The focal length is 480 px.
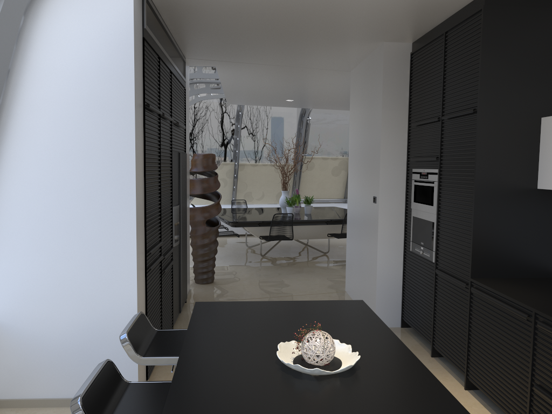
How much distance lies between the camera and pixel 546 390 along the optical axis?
2.68m

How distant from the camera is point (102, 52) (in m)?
3.10

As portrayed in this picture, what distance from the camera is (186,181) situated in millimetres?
5617

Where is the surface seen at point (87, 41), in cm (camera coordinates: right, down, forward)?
(-122, -107, 309)

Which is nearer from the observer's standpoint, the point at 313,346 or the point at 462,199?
the point at 313,346

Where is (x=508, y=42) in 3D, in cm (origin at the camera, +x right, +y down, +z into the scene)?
(165, -117, 339)

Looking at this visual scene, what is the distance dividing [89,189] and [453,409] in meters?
2.54

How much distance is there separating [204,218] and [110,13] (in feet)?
12.2

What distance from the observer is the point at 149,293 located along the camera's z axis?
12.0ft

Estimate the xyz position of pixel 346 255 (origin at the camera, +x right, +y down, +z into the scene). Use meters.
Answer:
(0.95, 0.64, 6.38)

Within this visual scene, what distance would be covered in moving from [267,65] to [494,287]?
12.6 ft

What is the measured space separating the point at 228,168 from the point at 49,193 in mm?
8215

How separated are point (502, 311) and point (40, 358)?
3.10 meters

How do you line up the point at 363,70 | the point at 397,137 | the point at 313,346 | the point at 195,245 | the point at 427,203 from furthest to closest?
the point at 195,245, the point at 363,70, the point at 397,137, the point at 427,203, the point at 313,346

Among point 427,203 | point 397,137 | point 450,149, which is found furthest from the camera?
point 397,137

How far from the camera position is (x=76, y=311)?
10.6ft

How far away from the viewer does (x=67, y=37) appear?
3.08 meters

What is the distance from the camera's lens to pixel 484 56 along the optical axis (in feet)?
11.1

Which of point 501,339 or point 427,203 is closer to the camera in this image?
point 501,339

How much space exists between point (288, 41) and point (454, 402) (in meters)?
3.91

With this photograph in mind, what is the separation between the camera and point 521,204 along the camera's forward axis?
3505 millimetres

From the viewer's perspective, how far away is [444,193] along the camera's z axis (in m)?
3.99

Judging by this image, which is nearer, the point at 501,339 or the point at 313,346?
the point at 313,346
